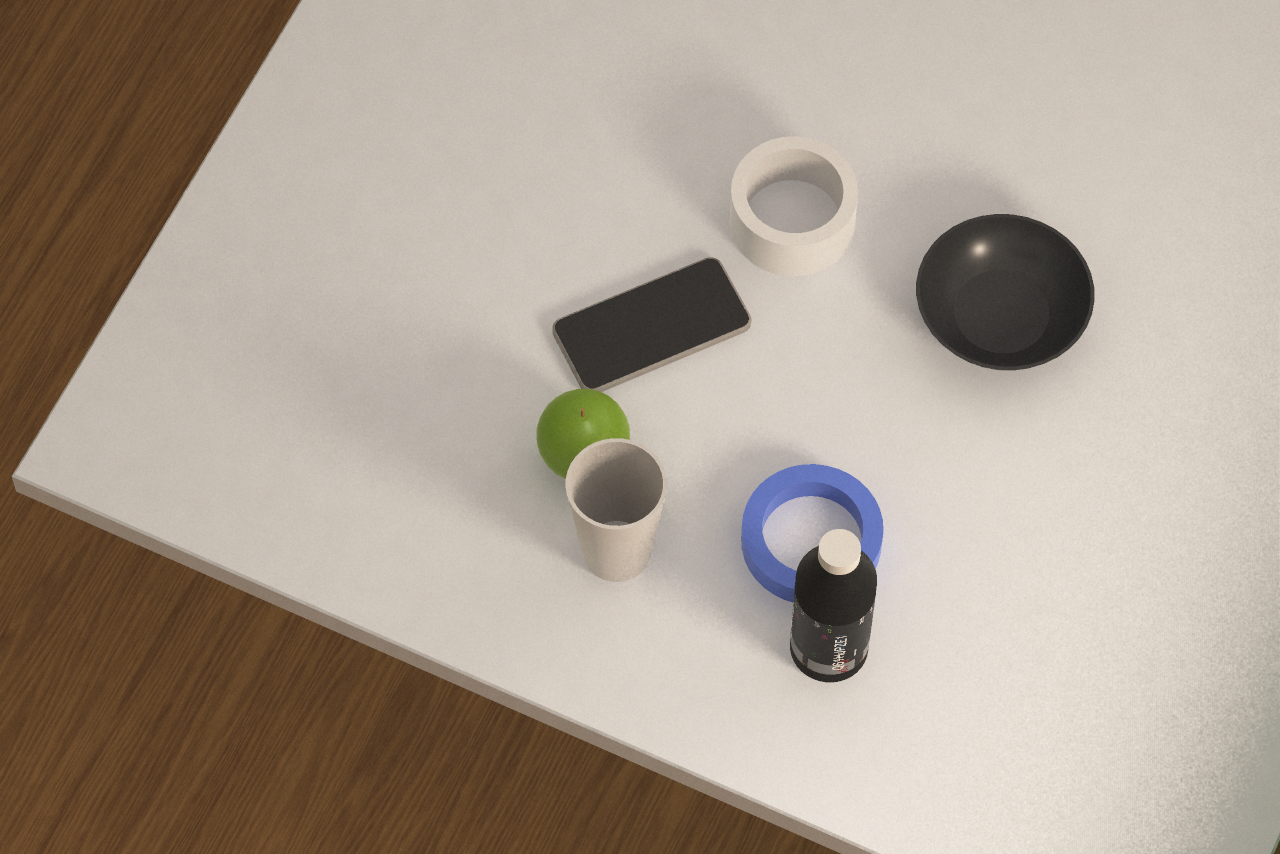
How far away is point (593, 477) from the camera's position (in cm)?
293.9

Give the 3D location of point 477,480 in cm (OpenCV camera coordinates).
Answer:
(-12.4, 4.1, 302.1)

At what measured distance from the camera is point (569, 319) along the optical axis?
3.076 m

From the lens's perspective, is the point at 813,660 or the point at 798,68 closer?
the point at 813,660

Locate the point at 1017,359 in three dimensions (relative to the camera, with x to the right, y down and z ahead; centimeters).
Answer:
(29.1, -5.2, 305.7)

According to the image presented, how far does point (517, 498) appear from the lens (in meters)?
3.015

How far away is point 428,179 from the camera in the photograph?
314.2cm

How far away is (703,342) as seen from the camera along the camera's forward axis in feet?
10.061

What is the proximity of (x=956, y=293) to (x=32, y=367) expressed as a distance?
1.113 meters

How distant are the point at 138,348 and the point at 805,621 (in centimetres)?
58.3

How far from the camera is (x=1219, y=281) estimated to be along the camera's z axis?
10.176ft

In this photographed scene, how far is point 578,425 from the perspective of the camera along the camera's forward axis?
2.970 meters

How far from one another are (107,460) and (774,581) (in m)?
0.520

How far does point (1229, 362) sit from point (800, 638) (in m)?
0.429

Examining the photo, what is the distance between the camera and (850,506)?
3.000 meters

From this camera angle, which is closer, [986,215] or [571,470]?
[571,470]
